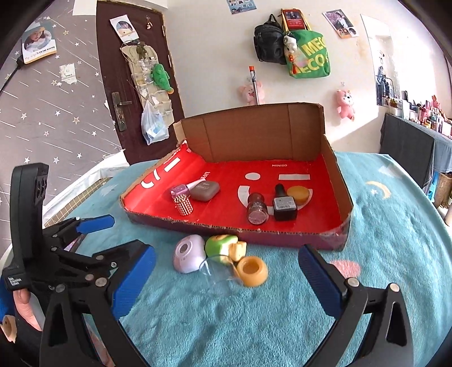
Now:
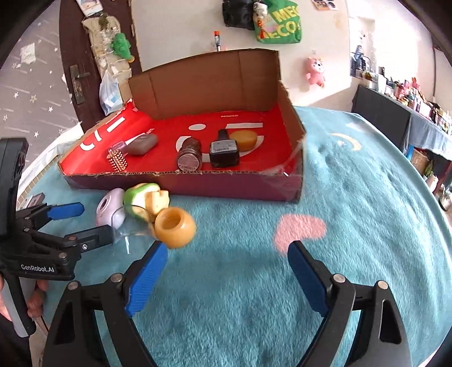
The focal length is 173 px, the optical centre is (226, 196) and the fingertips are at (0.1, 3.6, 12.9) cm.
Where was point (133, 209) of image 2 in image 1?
[220, 257]
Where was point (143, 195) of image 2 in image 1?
[227, 246]
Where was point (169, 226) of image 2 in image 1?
[250, 271]
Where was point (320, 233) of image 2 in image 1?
[356, 274]
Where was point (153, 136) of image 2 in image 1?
[216, 184]
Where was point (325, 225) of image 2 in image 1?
[360, 268]
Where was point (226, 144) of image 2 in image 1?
[286, 201]
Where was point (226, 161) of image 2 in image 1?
[287, 216]
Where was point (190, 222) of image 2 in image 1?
[265, 268]
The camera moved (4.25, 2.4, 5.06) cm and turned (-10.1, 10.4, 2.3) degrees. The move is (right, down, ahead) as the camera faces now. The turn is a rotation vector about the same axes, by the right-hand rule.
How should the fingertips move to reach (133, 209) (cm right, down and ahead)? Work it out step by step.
In image 1: (220, 257)
Lens distortion: too large to triangulate
Depth ≈ 13.4 cm
Right of the camera ≈ -8.0 cm
Down from the camera ≈ 1.2 cm
Offset = (right, down, depth) - fingertips = (-8.0, 1.2, 13.4) - (0.1, 3.6, 12.9) = (-8.1, -2.4, 0.5) cm
Is that point where the fingertips would close? no
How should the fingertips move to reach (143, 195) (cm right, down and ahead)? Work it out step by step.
In image 1: (227, 246)
Lens distortion: too large to triangulate
Depth ≈ 14.2 cm
Right of the camera ≈ -7.4 cm
Down from the camera ≈ -0.1 cm
Offset = (right, down, depth) - fingertips = (-7.4, -0.1, 14.2) - (0.1, 3.6, 12.9) = (-7.5, -3.7, 1.3) cm
Is that point where the fingertips would close? no
